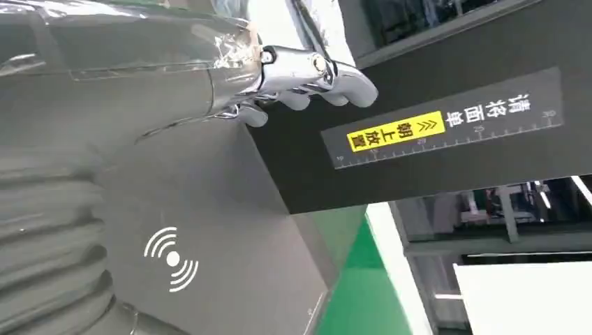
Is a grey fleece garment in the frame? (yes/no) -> No.
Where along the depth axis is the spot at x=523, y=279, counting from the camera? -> The photo places the spot at x=523, y=279 at a depth of 252.4cm.
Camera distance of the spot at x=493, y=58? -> The photo places the spot at x=493, y=58 at a depth of 22.3cm.
